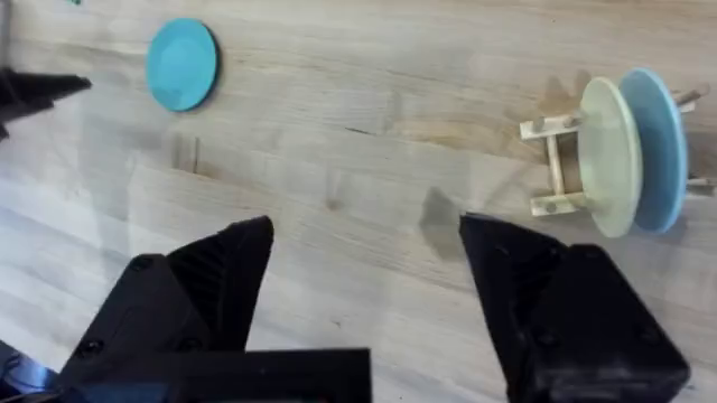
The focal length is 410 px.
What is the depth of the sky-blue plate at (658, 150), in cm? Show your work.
Actual size ≈ 10.1 cm
Opposite edges: (648, 71), (666, 231)
Size in pixels = √((666 − 648)² + (231 − 71)²) = 161 px
Distance from the camera = focal length × actual size ÷ size in pixels = 410 × 10.1 ÷ 161 = 25.7 cm
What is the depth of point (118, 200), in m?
0.573
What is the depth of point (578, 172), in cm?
35.8
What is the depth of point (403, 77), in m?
0.414
